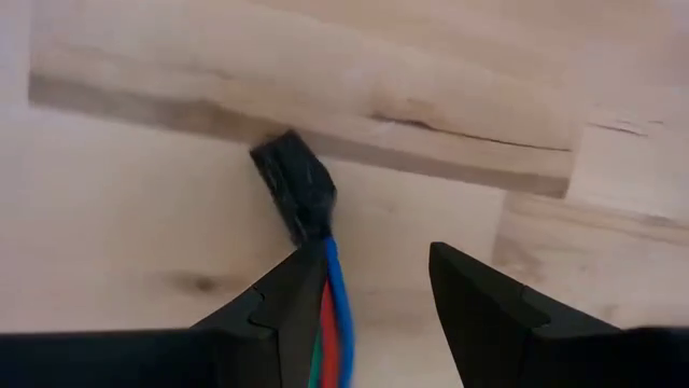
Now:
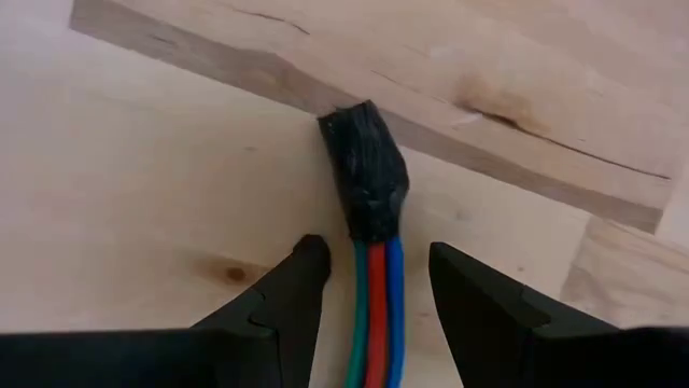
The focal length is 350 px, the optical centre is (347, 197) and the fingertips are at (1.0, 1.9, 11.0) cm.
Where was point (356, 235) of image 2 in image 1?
[298, 236]
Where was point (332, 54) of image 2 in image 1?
[254, 93]
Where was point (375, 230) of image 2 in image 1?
[312, 229]
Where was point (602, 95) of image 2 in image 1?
[498, 91]
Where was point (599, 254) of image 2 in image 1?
[518, 223]
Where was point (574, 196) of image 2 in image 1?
[488, 178]
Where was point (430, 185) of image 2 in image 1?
[357, 188]
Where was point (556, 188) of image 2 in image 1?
[471, 173]
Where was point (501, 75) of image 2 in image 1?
[407, 87]
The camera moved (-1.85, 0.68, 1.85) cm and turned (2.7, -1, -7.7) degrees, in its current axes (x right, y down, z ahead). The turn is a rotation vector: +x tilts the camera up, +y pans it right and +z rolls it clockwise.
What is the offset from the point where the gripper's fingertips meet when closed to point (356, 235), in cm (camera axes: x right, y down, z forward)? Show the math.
Same point in image 1: (298, 236)
Lens distortion: small
Without the rotation = (298, 236) rotated by (-2.7, 1, 7.7) degrees = (298, 246)
Parallax in x = 298 - 356 = -58 px
Pixels from centre = 298 - 347 = -49 px
Depth = (focal length * move right - pixels from centre * move ahead) / parallax = (350 * (-1.85) - (-49) * 1.85) / (-58) = (-647.5 - (-90.65)) / (-58) = -556.85 / (-58) = 9.6 cm
Right of the camera = (x - centre x) * depth / focal length = (356 - 347) * 9.6 / 350 = 0.2 cm
Down from the camera = (y - centre y) * depth / focal length = (235 - 197) * 9.6 / 350 = 1.0 cm
From the fingertips = (right, down, depth) - fingertips = (0.2, 1.0, 9.6) - (1.0, 1.9, 11.0) = (-0.8, -0.9, -1.4) cm
Would the fingertips close on that exact spot? maybe
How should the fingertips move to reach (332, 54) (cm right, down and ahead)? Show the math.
Same point in image 1: (254, 93)
Lens distortion: small
Without the rotation = (254, 93) rotated by (-2.7, 1, 7.7) degrees = (275, 100)
Parallax in x = 275 - 332 = -57 px
Pixels from centre = 275 - 347 = -72 px
Depth = (focal length * move right - pixels from centre * move ahead) / parallax = (350 * (-1.85) - (-72) * 1.85) / (-57) = (-647.5 - (-133.2)) / (-57) = -514.3 / (-57) = 9.0 cm
Right of the camera = (x - centre x) * depth / focal length = (332 - 347) * 9.0 / 350 = -0.4 cm
Down from the camera = (y - centre y) * depth / focal length = (54 - 197) * 9.0 / 350 = -3.7 cm
From the fingertips = (right, down, depth) - fingertips = (-0.4, -3.7, 9.0) - (1.0, 1.9, 11.0) = (-1.4, -5.6, -2.0) cm
Would the fingertips close on that exact spot? no
